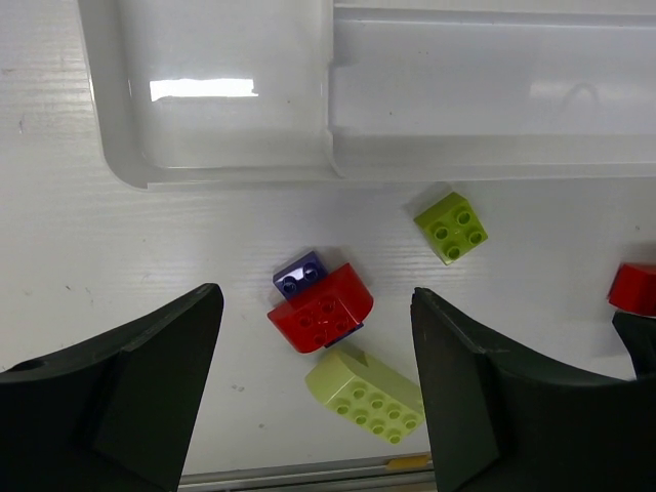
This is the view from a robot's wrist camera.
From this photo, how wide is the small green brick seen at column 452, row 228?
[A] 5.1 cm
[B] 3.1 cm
B
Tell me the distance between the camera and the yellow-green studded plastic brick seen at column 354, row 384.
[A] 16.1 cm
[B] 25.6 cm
B
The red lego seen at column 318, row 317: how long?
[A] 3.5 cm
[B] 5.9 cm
B
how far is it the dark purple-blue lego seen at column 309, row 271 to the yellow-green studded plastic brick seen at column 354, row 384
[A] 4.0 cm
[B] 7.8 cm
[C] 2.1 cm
B
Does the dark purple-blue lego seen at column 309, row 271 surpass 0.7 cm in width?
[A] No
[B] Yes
B
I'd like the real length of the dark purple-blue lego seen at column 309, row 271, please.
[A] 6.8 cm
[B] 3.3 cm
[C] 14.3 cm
B
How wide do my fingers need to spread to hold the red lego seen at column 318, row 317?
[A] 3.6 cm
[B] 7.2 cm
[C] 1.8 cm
A
